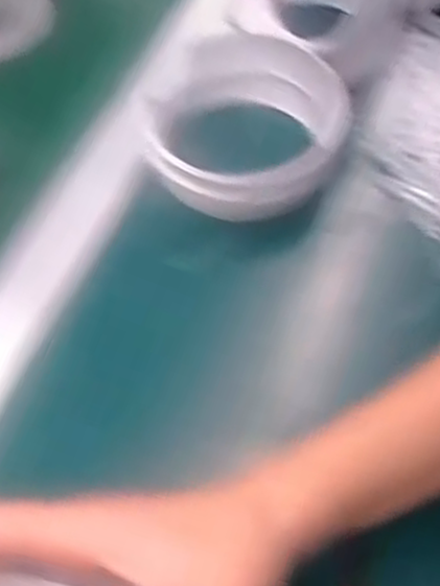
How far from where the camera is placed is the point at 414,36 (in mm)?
581

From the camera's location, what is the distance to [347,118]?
522 millimetres

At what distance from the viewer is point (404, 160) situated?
0.513m

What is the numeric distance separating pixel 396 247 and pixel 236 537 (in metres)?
0.256

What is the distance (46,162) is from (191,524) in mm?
618

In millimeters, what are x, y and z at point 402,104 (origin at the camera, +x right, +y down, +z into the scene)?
(121, -124, 532)

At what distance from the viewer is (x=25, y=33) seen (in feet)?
1.984

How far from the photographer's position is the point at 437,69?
55.4 centimetres

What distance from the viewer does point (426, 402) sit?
0.328m

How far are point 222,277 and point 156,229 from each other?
46 mm

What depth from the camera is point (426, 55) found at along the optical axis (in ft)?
1.852

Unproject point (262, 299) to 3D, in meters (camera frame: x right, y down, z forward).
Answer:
(0.025, 0.004, 0.473)

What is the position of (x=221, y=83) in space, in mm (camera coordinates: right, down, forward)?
(2, -136, 532)

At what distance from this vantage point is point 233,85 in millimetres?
536

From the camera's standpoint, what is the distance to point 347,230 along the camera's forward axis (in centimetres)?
48.9

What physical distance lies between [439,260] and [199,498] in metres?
0.251

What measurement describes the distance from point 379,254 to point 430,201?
5.1cm
